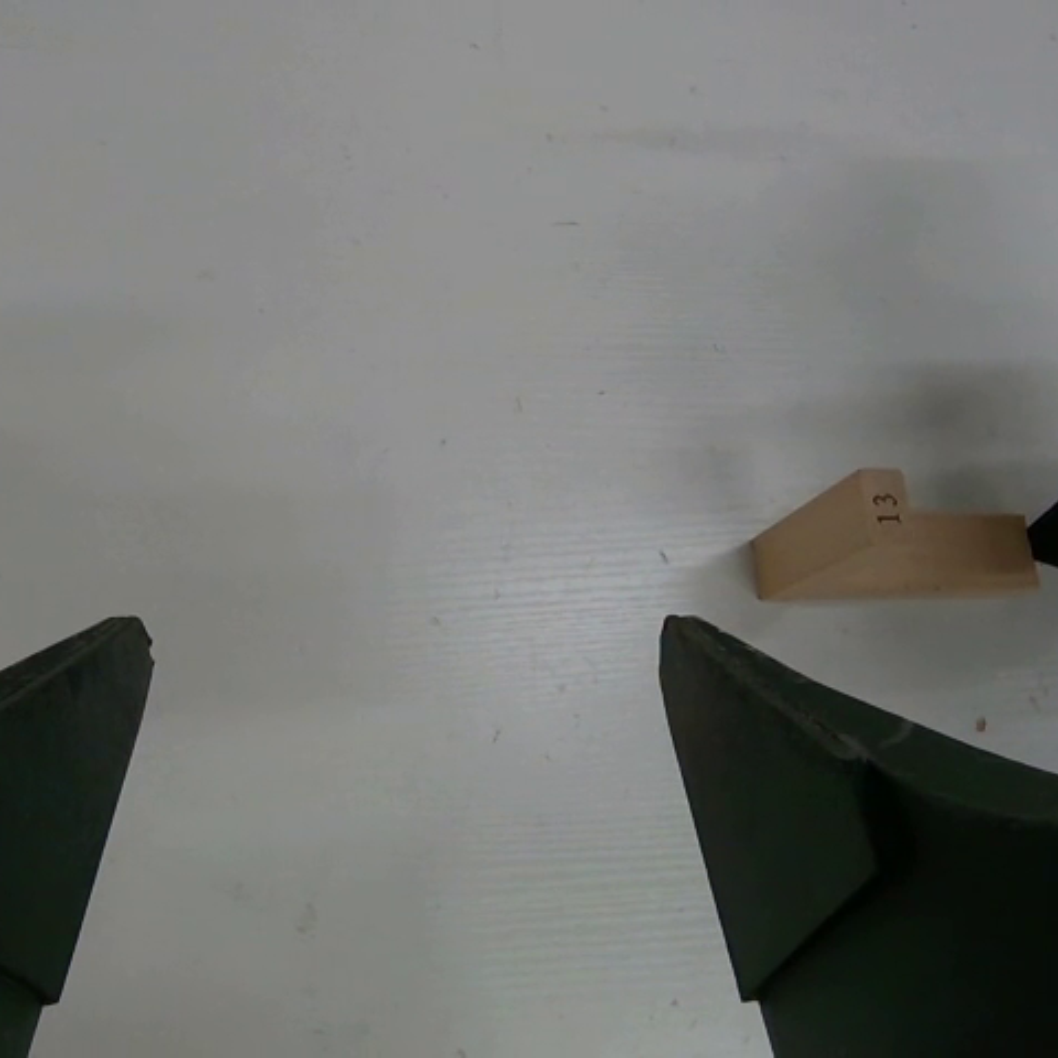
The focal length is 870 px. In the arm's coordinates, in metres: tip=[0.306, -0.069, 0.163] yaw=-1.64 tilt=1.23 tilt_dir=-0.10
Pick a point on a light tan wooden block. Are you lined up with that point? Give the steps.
Light tan wooden block: at (849, 545)
Where the gripper would land, going straight down: (375, 741)
Error right in the image ≈ 0.144 m
Error up in the image ≈ 0.053 m
Image right, in the arm's axes = (cos(yaw), sin(yaw)) = (cos(-1.64), sin(-1.64)) = (-0.069, -0.998)
Image up, in the arm's axes = (-sin(yaw), cos(yaw)) = (0.998, -0.069)
Move = error right · image right + error up · image up = 0.144 · (-0.069, -0.998) + 0.053 · (0.998, -0.069) = (0.043, -0.147) m
Goal = tip + move = (0.306, -0.069) + (0.043, -0.147) = (0.349, -0.216) m
Length of the move = √(0.043² + (-0.147)²) = 0.153 m
Lined up (within 0.02 m)? 0.153 ≥ 0.02, so no
